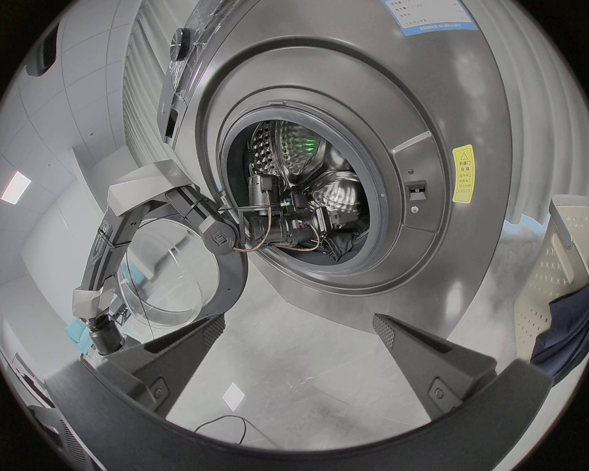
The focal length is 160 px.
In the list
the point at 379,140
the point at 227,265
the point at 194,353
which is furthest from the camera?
the point at 227,265

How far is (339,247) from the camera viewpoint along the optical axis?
0.307m

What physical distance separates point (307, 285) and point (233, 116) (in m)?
0.406

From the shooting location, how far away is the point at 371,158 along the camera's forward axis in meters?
0.143

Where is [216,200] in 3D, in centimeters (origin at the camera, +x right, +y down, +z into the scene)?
(-20.5, -9.1, 38.8)

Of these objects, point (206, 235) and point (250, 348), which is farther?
point (250, 348)

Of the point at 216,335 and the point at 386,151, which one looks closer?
the point at 216,335

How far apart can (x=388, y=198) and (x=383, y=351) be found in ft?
1.551

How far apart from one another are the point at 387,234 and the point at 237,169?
0.308 meters

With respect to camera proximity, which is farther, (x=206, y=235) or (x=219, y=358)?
(x=219, y=358)

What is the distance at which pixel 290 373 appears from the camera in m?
0.434

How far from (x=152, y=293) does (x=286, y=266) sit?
41.8cm

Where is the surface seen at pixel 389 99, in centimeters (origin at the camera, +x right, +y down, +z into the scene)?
(8.1, -11.6, 9.8)

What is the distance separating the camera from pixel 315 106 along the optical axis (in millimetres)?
139

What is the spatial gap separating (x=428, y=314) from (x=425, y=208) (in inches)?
9.23

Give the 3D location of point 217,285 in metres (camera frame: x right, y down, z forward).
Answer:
(-0.226, 0.148, 0.425)

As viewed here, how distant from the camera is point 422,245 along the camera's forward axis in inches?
6.64

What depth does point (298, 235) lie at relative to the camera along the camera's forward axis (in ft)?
0.923

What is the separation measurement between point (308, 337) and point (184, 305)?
1.450ft

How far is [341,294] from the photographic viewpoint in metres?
0.348

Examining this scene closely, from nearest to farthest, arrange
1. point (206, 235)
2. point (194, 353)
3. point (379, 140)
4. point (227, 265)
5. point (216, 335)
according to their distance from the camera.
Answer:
point (194, 353) → point (216, 335) → point (379, 140) → point (206, 235) → point (227, 265)

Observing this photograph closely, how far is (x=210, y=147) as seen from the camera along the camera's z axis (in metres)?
0.272

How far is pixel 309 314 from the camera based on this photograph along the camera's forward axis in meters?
0.607
